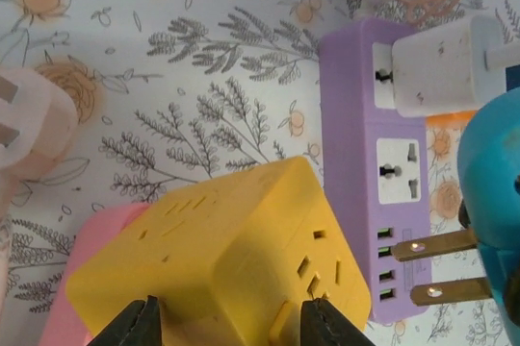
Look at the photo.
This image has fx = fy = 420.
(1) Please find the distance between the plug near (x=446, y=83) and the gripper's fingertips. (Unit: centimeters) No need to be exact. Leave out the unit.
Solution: 16
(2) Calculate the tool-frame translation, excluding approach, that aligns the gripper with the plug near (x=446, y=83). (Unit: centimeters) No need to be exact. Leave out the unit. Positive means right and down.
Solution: [10, -3]
